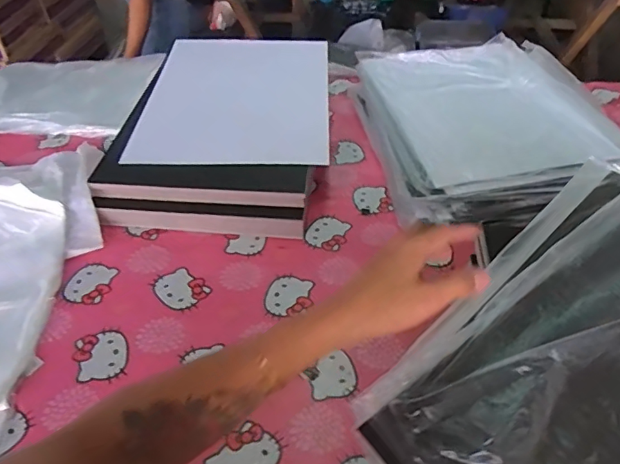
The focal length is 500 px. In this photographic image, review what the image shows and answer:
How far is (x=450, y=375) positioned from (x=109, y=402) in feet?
0.943

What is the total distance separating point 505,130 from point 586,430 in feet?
2.408

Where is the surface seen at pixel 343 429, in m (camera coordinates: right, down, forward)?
(0.043, 0.251, 0.643)

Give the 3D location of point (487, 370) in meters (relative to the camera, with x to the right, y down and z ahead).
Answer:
(0.161, 0.125, 0.454)

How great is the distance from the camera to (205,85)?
1.182 m

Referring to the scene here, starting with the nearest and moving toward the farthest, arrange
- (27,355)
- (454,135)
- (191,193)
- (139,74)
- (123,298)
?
1. (27,355)
2. (123,298)
3. (191,193)
4. (454,135)
5. (139,74)

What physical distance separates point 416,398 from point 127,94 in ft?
3.692

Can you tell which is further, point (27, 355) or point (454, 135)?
point (454, 135)

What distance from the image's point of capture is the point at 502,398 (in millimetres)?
432

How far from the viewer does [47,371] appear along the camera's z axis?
27.90 inches

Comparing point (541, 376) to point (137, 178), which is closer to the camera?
point (541, 376)

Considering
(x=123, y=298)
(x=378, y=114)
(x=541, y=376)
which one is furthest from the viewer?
(x=378, y=114)

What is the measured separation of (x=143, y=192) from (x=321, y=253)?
337mm

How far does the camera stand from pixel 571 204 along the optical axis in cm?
64.2

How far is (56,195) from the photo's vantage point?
2.920 ft

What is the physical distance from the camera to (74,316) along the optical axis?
2.564 feet

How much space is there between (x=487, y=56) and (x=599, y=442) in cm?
109.4

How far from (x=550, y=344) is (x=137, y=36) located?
6.212ft

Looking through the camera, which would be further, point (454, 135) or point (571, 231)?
point (454, 135)

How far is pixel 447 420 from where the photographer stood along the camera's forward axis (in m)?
0.423

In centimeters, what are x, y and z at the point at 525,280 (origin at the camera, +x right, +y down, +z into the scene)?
(22.7, 5.1, 52.8)

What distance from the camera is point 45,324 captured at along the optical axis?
2.538ft

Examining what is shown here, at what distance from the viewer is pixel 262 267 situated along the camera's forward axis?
0.846 meters
